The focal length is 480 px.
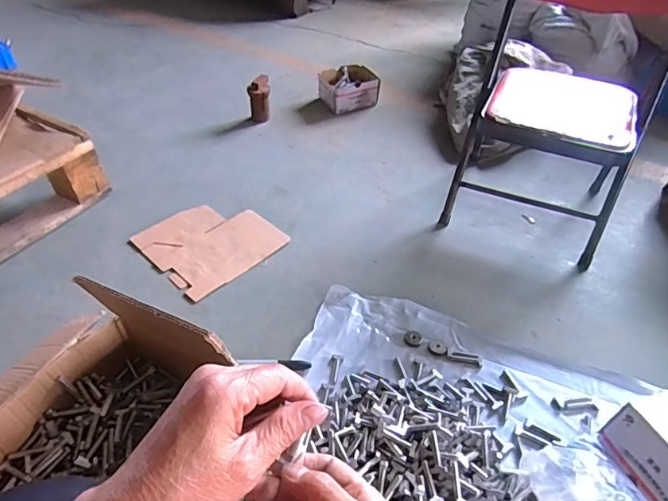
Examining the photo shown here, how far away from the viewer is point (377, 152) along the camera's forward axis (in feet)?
4.496

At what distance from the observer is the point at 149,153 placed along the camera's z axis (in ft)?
4.390

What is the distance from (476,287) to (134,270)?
0.713m

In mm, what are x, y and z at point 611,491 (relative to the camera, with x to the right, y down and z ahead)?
(327, 284, 574)

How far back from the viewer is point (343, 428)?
71.3cm

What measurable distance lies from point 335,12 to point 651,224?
1800 millimetres

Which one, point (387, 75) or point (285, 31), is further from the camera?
point (285, 31)

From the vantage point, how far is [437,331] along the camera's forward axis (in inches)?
34.82

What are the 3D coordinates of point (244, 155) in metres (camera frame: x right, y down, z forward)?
(-0.253, -0.269, 1.346)

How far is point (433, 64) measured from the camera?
1.804m

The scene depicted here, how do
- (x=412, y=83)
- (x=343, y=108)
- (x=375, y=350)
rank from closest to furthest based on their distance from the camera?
(x=375, y=350)
(x=343, y=108)
(x=412, y=83)

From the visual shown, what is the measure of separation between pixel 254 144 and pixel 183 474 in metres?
1.244

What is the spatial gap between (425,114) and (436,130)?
0.349ft

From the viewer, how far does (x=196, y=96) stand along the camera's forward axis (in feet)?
5.142

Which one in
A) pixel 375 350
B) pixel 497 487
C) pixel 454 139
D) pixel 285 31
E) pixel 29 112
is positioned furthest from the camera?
pixel 285 31

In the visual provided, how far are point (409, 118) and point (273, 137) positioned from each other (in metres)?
0.439

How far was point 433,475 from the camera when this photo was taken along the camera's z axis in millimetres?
647

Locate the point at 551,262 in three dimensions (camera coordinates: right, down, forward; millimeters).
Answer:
(462, 26, 1030)

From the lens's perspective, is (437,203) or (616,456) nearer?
(616,456)

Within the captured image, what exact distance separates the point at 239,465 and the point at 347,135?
1.281 m

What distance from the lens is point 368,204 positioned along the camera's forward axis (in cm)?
118.4

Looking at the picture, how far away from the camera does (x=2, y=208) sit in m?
1.085

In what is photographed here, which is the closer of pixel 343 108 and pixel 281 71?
pixel 343 108
